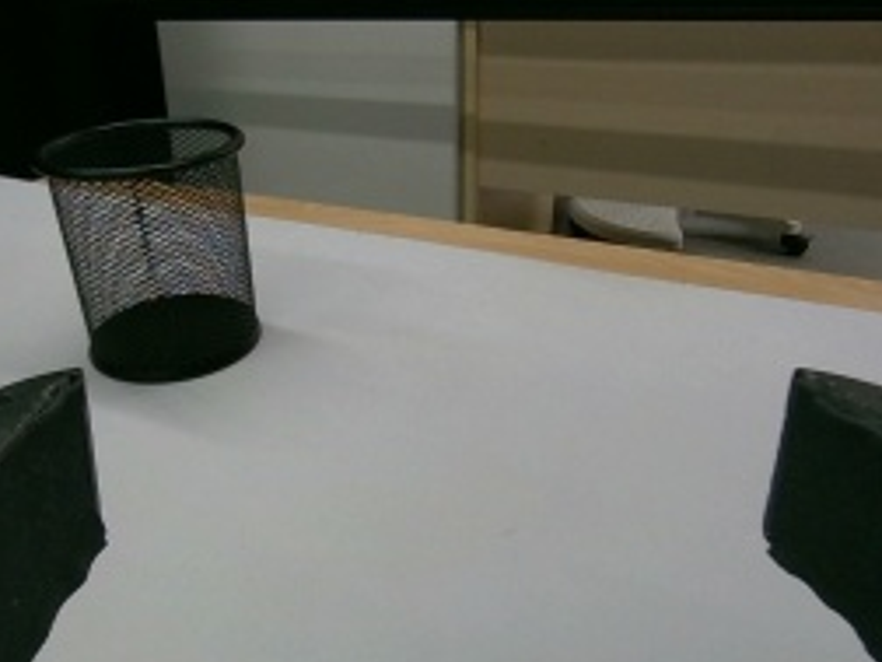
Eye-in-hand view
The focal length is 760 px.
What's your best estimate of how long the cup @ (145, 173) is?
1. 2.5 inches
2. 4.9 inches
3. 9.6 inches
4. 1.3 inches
2.
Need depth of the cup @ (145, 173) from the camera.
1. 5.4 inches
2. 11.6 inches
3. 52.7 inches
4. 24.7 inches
2.
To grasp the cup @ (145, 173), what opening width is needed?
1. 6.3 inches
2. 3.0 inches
2.
